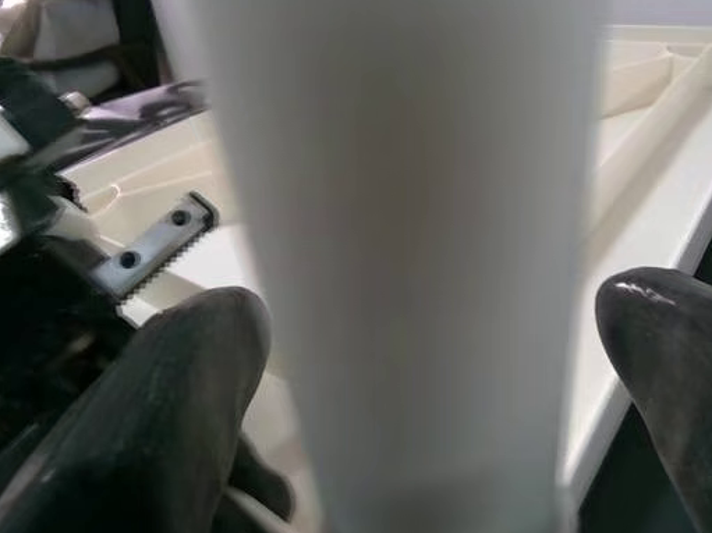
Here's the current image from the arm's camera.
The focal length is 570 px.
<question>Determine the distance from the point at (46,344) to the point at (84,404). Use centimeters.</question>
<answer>8.2</answer>
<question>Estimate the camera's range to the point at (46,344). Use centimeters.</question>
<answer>13.7</answer>
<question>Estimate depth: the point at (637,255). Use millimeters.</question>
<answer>264</answer>
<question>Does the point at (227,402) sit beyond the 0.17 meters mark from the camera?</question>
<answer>no</answer>
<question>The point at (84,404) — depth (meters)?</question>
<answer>0.067</answer>
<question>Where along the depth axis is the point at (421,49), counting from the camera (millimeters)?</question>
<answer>64</answer>
